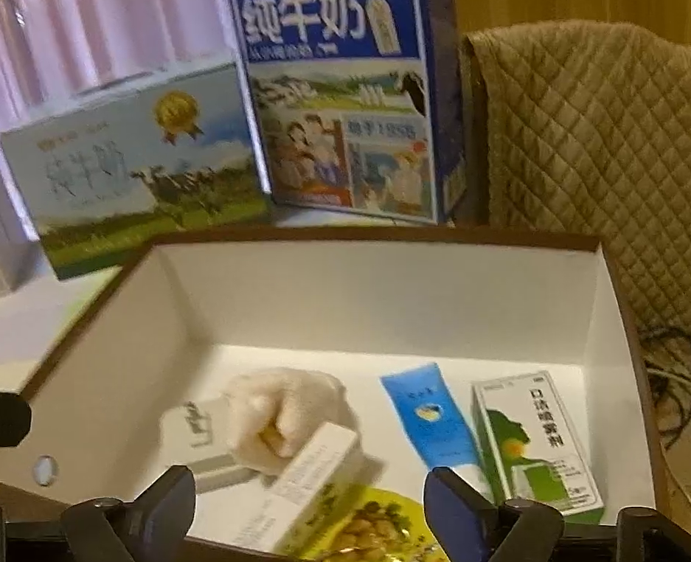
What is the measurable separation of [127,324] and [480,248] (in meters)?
0.26

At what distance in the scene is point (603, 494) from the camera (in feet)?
0.93

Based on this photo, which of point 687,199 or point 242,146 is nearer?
point 242,146

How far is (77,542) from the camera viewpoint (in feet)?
0.24

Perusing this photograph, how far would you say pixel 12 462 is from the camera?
0.27 metres

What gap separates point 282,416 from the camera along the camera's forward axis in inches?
13.23

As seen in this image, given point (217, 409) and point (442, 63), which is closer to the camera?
point (217, 409)

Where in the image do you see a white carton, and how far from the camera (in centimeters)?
(311, 484), 30.4 centimeters

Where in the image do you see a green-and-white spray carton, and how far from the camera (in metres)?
(532, 447), 0.312 metres

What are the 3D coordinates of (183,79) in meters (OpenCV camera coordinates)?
(-0.163, -0.212, 0.530)

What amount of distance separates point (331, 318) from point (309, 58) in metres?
0.29

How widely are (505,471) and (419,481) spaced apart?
0.06m

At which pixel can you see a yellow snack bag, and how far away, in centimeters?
(377, 528), 29.9 centimeters

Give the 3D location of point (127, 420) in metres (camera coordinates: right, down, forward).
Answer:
(-0.165, 0.103, 0.386)

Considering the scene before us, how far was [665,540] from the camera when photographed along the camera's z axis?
71 millimetres

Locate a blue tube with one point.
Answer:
[433, 421]

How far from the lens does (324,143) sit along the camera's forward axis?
0.61 m

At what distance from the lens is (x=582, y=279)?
0.36m

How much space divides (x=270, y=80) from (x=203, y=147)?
4.26 inches

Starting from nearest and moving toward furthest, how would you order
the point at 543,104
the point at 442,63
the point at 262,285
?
the point at 262,285 < the point at 442,63 < the point at 543,104

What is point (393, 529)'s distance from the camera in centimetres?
29.7
